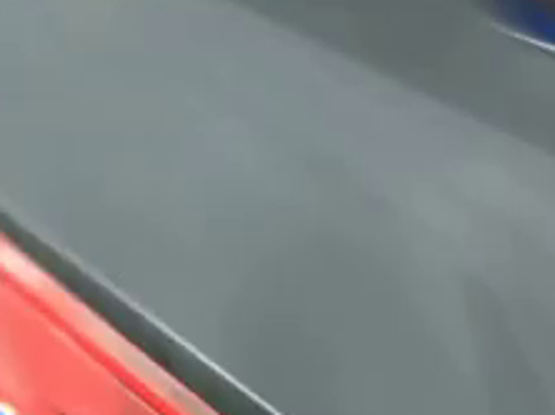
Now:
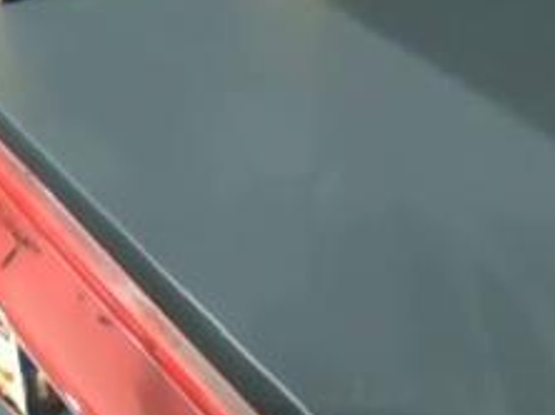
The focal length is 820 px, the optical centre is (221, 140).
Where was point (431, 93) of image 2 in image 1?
[192, 6]
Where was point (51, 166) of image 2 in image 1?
out of view
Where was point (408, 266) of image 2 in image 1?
[159, 136]
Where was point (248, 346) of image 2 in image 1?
[19, 206]
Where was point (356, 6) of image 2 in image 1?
out of view
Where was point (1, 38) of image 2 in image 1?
out of view
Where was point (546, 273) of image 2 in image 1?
[271, 131]
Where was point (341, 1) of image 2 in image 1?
out of view
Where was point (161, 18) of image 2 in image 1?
out of view
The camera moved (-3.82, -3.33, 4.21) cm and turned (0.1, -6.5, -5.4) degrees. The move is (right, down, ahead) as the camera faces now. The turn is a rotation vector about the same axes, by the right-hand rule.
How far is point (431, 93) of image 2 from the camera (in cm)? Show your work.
Same point in image 1: (192, 6)
Lens distortion: small
Corrected for the turn = (192, 6) rotated by (-0.1, 6.5, 5.4) degrees = (298, 9)
Parallax in x = 298 - 431 = -133 px
Pixels from centre = 298 - 221 = 77 px
Depth = (focal length · move right - pixels from centre · move ahead) / parallax = (820 · (-3.82) - 77 · 4.21) / (-133) = (-3132.4 - 324.17) / (-133) = -3456.57 / (-133) = 26.0 cm
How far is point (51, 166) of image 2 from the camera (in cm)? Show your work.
Same point in image 1: out of view, so can't triangulate
Depth by eye ≈ 23.7 cm
